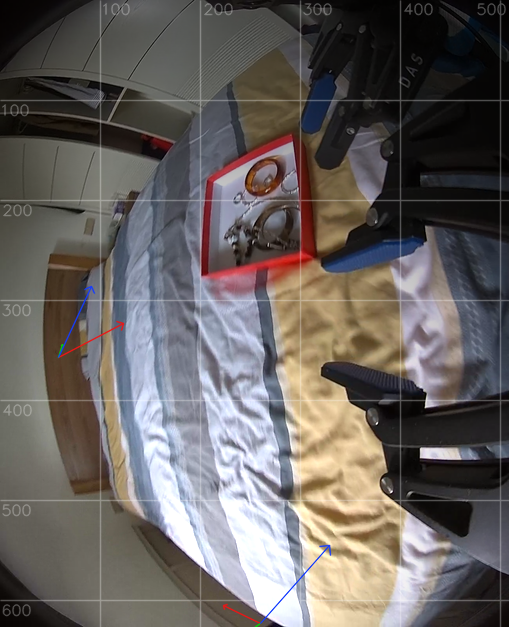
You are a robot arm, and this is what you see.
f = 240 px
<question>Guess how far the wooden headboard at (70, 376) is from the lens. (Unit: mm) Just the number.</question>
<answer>1277</answer>
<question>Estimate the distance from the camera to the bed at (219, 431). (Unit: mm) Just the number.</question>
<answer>416</answer>
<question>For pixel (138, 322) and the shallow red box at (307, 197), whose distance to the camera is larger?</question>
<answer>pixel (138, 322)</answer>
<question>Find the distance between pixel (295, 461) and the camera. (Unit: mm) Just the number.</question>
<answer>297</answer>
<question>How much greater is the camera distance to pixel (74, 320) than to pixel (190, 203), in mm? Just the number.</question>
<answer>873</answer>
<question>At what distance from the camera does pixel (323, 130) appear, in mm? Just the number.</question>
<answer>276</answer>
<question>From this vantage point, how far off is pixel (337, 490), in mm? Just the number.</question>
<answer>241</answer>
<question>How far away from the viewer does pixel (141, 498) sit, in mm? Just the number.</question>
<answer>900</answer>
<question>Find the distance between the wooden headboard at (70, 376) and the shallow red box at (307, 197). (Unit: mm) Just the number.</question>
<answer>1843</answer>
